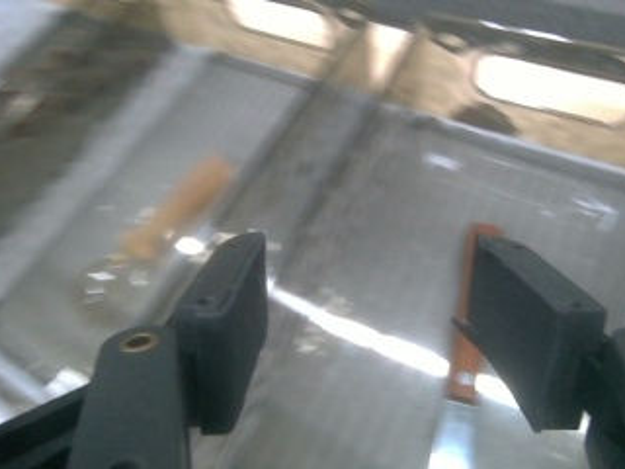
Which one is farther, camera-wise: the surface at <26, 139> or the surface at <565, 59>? the surface at <26, 139>
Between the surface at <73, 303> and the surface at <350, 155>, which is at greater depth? the surface at <73, 303>
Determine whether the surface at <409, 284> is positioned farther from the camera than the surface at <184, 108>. no
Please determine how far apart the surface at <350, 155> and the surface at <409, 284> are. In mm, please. roughly 83 millimetres
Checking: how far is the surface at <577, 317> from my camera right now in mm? roughly 66 millimetres
